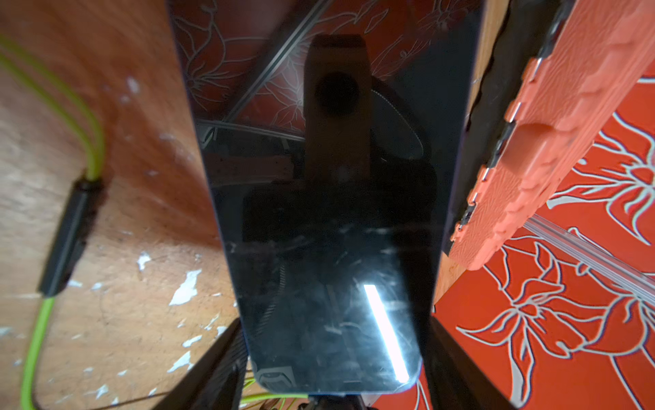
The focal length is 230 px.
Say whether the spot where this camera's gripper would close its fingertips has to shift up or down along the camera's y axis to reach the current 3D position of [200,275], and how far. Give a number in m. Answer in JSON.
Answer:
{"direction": "up", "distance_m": 0.018}

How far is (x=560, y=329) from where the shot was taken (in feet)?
1.783

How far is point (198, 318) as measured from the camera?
11.5 centimetres

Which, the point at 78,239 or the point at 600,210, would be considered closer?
the point at 78,239

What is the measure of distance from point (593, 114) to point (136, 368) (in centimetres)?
28.1

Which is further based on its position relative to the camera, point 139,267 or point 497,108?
point 497,108

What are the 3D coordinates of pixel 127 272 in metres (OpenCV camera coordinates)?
(-0.073, 0.025, 0.082)

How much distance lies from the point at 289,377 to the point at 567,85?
17.9cm

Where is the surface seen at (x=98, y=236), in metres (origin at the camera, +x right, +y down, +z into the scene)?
(-0.072, 0.011, 0.071)

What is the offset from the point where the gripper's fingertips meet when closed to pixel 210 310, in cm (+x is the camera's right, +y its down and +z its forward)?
(-6.2, 0.3, 2.2)

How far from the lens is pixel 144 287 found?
3.51 inches

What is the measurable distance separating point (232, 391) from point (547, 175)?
0.708 ft

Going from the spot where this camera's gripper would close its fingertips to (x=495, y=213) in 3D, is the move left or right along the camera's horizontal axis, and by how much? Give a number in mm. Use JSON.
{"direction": "right", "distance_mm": 120}

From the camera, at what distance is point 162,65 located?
0.060 meters

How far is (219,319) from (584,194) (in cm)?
70.8

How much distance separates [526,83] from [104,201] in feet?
0.622

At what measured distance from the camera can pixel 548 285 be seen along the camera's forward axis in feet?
1.924

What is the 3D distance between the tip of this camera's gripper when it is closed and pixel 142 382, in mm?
103

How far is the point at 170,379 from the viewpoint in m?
0.126

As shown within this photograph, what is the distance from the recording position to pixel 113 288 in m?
0.082

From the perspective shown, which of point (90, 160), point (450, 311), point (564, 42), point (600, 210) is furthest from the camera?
point (450, 311)

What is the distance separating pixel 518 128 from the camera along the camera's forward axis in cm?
13.6

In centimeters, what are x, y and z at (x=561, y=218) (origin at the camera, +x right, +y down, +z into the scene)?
(58.2, 4.9, 57.9)

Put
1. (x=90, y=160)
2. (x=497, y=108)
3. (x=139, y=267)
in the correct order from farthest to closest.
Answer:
(x=497, y=108) > (x=139, y=267) > (x=90, y=160)

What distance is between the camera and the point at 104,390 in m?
0.103

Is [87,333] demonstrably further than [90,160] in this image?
Yes
